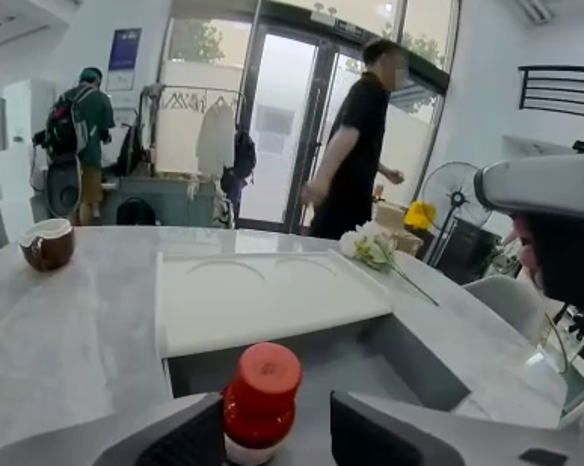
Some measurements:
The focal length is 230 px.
(1) Is point (x=441, y=252) less than 20 ft away from where the picture was taken? (Y/N)
Solution: Y
(2) What's the depth to point (x=411, y=296)?
Solution: 1.5 ft
(3) How far back from the lens is point (x=331, y=288)?
Solution: 0.8 ft
(4) Give the depth of point (x=157, y=116) relative to the camera.
Solution: 7.3 ft
(5) Depth comparison between point (x=270, y=121) and point (x=442, y=379): which is farther?
Solution: point (x=270, y=121)
